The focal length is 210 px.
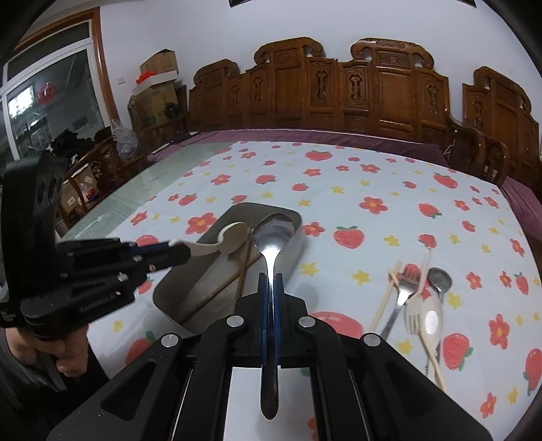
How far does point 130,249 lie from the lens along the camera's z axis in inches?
5.84

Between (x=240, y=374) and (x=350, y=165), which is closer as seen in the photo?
(x=240, y=374)

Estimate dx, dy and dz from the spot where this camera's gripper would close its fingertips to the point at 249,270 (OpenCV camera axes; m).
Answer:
(-0.030, 0.023, 0.163)

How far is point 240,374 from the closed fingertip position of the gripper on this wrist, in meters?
0.134

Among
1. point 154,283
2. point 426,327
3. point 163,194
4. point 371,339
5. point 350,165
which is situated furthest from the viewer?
point 163,194

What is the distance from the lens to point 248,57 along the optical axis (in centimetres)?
119.9

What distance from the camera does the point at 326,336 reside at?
0.228ft

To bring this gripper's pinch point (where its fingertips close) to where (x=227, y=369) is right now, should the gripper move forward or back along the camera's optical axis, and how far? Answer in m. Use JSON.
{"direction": "back", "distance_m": 0.071}

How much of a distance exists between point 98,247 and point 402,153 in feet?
3.589

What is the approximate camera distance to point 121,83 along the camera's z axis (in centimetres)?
135.4

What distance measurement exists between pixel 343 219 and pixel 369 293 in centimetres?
15.0

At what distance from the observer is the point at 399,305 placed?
0.208 metres

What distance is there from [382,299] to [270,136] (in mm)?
1162

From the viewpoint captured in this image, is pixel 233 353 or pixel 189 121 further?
pixel 189 121

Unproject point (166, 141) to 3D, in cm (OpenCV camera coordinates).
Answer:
(-93.6, -78.3, 160.3)

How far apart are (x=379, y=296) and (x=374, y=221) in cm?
15.0

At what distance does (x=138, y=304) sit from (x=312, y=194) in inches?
15.08

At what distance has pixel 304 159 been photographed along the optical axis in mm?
567

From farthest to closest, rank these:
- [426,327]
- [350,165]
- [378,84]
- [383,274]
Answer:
[378,84] → [350,165] → [383,274] → [426,327]

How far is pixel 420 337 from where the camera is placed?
0.170 m

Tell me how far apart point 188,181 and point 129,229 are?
0.759ft

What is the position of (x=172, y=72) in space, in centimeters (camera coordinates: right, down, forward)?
(-95.3, -152.2, 144.7)

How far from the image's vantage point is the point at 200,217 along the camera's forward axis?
41.8 centimetres

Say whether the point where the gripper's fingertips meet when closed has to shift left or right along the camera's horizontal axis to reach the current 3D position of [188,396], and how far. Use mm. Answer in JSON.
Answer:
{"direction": "left", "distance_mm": 24}

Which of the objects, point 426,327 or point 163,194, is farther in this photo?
point 163,194

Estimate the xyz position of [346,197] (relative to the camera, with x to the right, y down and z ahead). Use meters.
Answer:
(0.154, -0.063, 0.398)

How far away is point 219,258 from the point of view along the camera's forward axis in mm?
318
